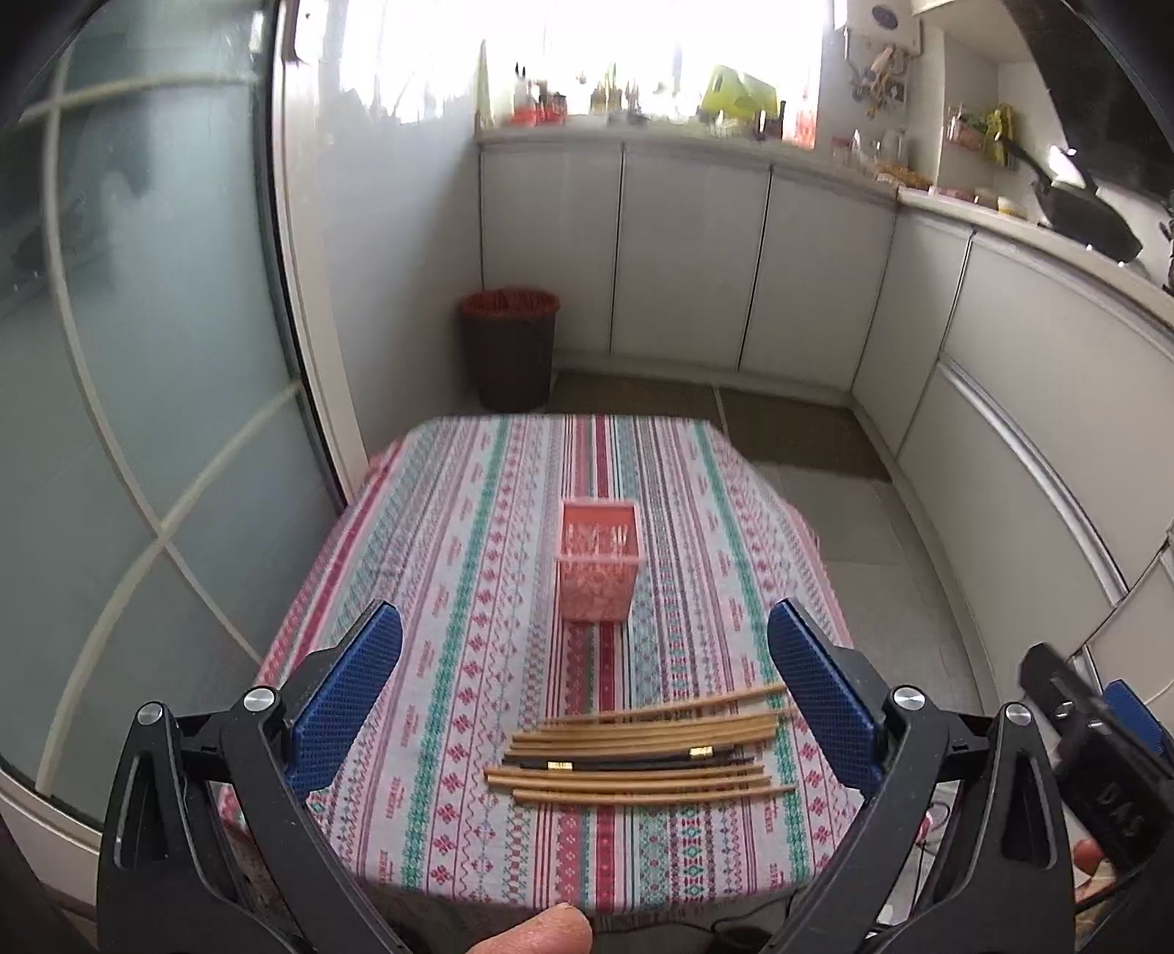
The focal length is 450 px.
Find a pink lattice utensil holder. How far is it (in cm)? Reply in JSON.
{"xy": [609, 584], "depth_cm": 39.6}
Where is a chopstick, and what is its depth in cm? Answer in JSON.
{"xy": [532, 796], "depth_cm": 29.4}
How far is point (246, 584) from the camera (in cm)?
36.8
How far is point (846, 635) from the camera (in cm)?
42.2
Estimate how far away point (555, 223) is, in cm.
111.1
